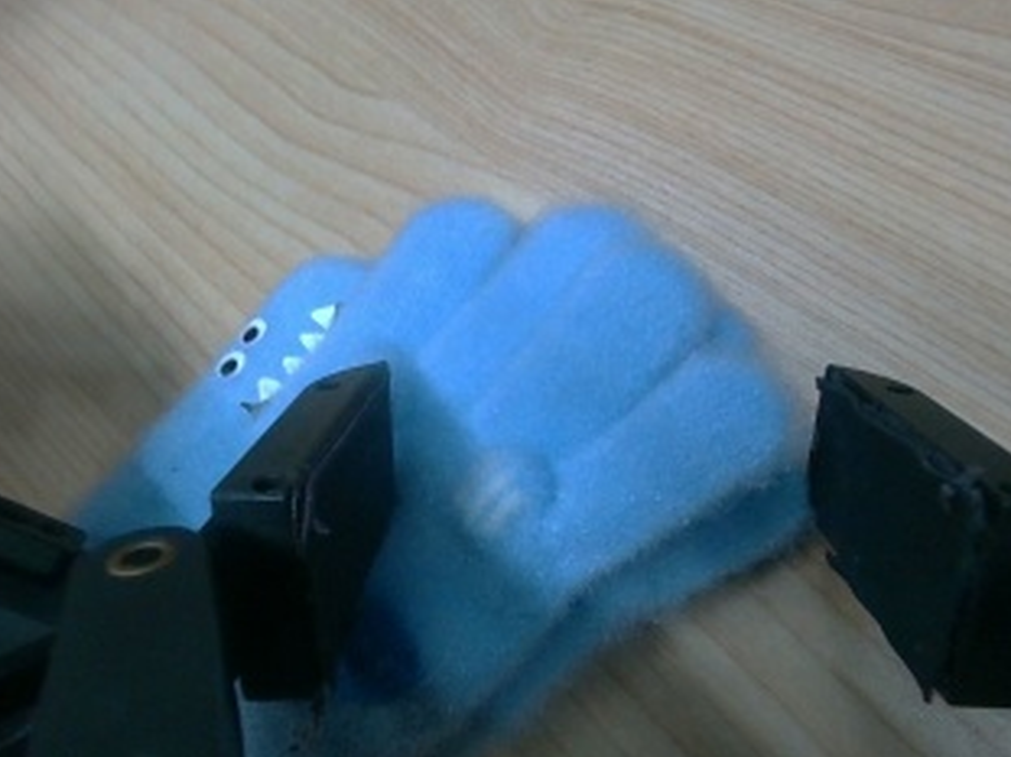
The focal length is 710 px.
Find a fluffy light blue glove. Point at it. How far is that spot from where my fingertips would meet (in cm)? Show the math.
Where the fingertips would meet: pixel (588, 427), depth ~ 11.2 cm
Fluffy light blue glove: pixel (596, 449), depth ~ 9.5 cm
Forward = object depth - fingertip depth = 9.5 - 11.2 = -1.7 cm
Right of the fingertips ~ 0.0 cm
Down from the fingertips ~ 0.2 cm
Distance = sqrt(forward**2 + right**2 + down**2) = sqrt((-1.7)**2 + 0.0**2 + 0.2**2) = 1.7 cm
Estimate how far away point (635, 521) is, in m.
0.091
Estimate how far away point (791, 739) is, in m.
0.094
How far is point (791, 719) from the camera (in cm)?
9.5
